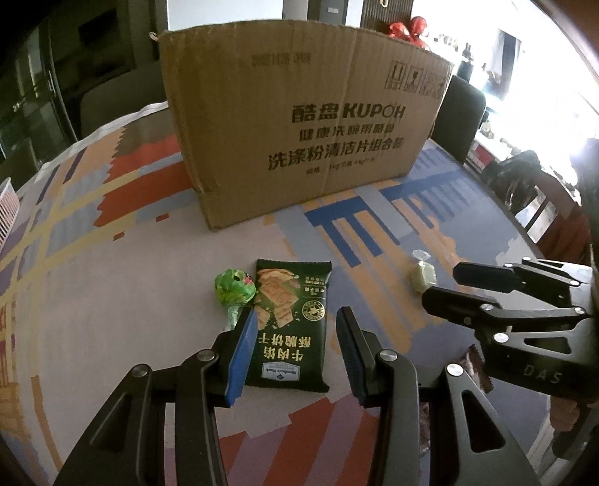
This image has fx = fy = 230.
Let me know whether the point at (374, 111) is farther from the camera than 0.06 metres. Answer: yes
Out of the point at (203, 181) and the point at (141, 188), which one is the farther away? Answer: The point at (141, 188) is farther.
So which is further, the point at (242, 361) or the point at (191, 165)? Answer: The point at (191, 165) is further away.
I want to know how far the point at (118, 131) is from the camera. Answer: That's 0.309 metres.
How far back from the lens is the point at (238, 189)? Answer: Looks like 0.151 metres.
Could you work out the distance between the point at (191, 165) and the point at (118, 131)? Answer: It's about 0.404 metres.
